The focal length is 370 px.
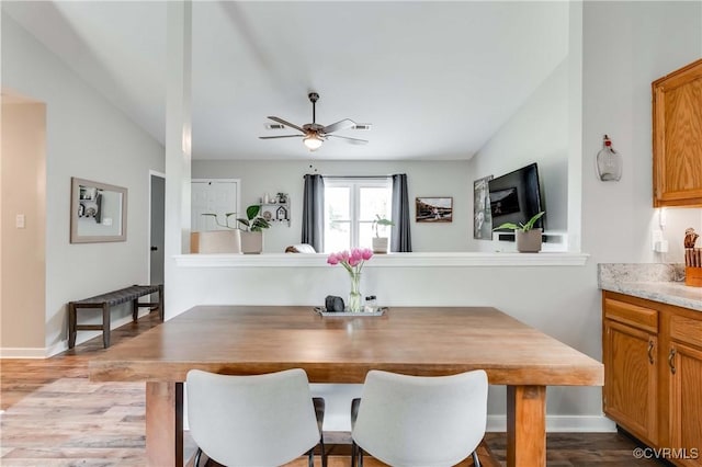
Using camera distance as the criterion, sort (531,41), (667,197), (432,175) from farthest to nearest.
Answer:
(432,175), (531,41), (667,197)

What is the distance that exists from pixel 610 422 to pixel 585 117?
73.0 inches

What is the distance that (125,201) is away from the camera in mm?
4766

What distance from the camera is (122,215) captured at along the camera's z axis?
15.5 ft

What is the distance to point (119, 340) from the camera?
4016mm

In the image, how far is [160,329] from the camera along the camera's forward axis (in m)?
1.61

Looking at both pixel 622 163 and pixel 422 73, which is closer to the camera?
pixel 622 163

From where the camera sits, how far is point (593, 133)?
2.28 m

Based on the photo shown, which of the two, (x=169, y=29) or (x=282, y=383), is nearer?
(x=282, y=383)

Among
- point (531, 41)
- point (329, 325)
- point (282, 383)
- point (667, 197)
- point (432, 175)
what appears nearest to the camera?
point (282, 383)

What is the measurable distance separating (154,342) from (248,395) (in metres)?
0.55

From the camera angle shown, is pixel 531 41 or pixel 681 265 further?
pixel 531 41

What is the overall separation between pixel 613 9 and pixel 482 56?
130 cm

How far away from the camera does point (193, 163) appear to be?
6.68 meters

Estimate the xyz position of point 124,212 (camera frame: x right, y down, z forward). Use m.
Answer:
(-2.90, -0.27, 4.75)

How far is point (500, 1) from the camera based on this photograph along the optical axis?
289 centimetres

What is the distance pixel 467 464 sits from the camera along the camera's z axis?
66.4 inches

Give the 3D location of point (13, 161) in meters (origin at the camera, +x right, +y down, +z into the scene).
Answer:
(-3.19, -0.68, 3.51)

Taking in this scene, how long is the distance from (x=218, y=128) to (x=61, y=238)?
7.74 ft

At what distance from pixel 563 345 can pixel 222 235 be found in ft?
6.31

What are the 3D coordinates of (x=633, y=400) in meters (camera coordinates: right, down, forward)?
(1.54, 0.91, 2.03)

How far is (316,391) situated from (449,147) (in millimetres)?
4611

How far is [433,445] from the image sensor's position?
1.12 m
